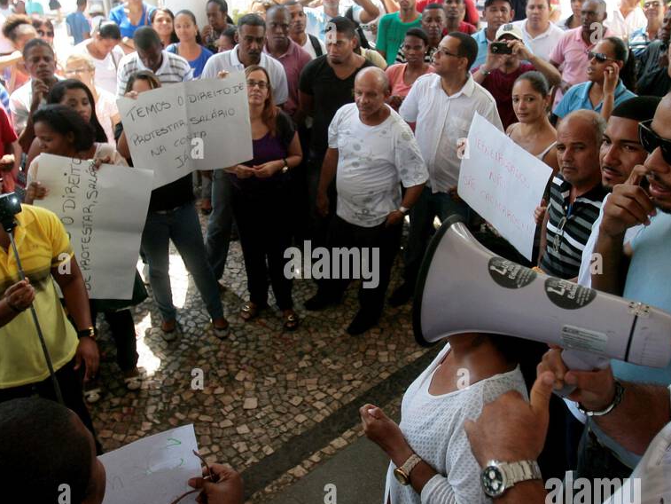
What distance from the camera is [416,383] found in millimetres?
2244

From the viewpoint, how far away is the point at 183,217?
15.2 ft

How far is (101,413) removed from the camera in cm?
414

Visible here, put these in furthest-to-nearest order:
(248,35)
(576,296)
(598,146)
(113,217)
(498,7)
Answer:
(498,7), (248,35), (113,217), (598,146), (576,296)

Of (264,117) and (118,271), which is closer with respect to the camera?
(118,271)

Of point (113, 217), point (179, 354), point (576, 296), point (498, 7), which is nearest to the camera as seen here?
point (576, 296)

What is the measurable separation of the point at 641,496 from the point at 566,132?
7.30ft

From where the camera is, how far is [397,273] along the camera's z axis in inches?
230

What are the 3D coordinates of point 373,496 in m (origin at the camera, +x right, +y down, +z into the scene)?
(0.21, 1.34, 3.48)

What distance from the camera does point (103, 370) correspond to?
4.54 metres

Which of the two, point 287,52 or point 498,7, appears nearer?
point 287,52

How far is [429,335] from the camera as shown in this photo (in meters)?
2.06

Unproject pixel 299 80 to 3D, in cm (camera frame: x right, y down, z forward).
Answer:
(-32, -150, 592)

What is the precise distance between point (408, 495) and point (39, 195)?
2.86m

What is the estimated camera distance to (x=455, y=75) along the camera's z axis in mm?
5056

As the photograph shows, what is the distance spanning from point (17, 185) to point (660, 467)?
15.1 ft

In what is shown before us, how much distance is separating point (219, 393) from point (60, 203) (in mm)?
1551

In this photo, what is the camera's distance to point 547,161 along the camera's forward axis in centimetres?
428

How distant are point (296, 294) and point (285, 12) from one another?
2.59m

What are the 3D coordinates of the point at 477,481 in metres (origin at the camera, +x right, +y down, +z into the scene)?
(0.40, 0.64, 1.79)

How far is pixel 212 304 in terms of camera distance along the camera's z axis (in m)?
4.90

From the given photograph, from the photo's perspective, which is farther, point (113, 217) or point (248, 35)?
point (248, 35)

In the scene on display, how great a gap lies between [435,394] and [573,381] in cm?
45
